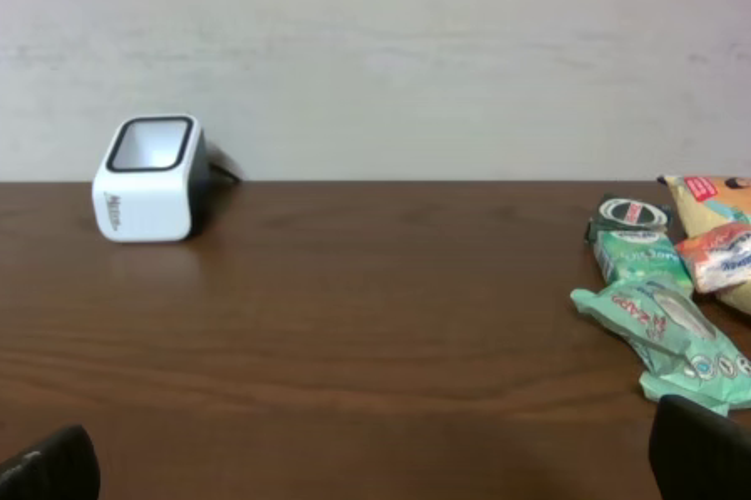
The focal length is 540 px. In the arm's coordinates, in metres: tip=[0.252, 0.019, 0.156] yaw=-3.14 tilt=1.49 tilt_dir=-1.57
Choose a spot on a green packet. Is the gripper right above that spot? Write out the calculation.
Green packet: pixel (699, 370)
Where the gripper would land: below the image
Error right in the image ≈ 0.188 m
Error up in the image ≈ 0.171 m
Image right, in the arm's axes = (cos(yaw), sin(yaw)) = (cos(-3.14), sin(-3.14)) = (-1.000, -0.002)
Image up, in the arm's axes = (-sin(yaw), cos(yaw)) = (0.002, -1.000)
Move = error right × image right + error up × image up = 0.188 × (-1.000, -0.002) + 0.171 × (0.002, -1.000) = (-0.188, -0.171) m
Target = tip + move = (0.252, 0.019) + (-0.188, -0.171) = (0.064, -0.152) m
Length of the move = √((-0.188)² + (-0.171)²) = 0.254 m
Lined up (within 0.02 m)? 0.254 ≥ 0.02, so no
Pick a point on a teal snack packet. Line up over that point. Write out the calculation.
Teal snack packet: pixel (636, 255)
Where the gripper would land: below the image
Error right in the image ≈ 0.207 m
Error up in the image ≈ 0.300 m
Image right, in the arm's axes = (cos(yaw), sin(yaw)) = (cos(-3.14), sin(-3.14)) = (-1.000, -0.002)
Image up, in the arm's axes = (-sin(yaw), cos(yaw)) = (0.002, -1.000)
Move = error right × image right + error up × image up = 0.207 × (-1.000, -0.002) + 0.300 × (0.002, -1.000) = (-0.206, -0.300) m
Target = tip + move = (0.252, 0.019) + (-0.206, -0.300) = (0.046, -0.281) m
Length of the move = √((-0.206)² + (-0.300)²) = 0.364 m
Lined up before the move (within 0.02 m)? 0.364 ≥ 0.02, so no
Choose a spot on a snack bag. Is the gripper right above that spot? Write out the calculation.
Snack bag: pixel (733, 255)
Where the gripper would land: below the image
Error right in the image ≈ 0.253 m
Error up in the image ≈ 0.262 m
Image right, in the arm's axes = (cos(yaw), sin(yaw)) = (cos(-3.14), sin(-3.14)) = (-1.000, -0.002)
Image up, in the arm's axes = (-sin(yaw), cos(yaw)) = (0.002, -1.000)
Move = error right × image right + error up × image up = 0.253 × (-1.000, -0.002) + 0.262 × (0.002, -1.000) = (-0.252, -0.263) m
Target = tip + move = (0.252, 0.019) + (-0.252, -0.263) = (0.000, -0.244) m
Length of the move = √((-0.252)² + (-0.263)²) = 0.364 m
Lined up (within 0.02 m)? 0.364 ≥ 0.02, so no
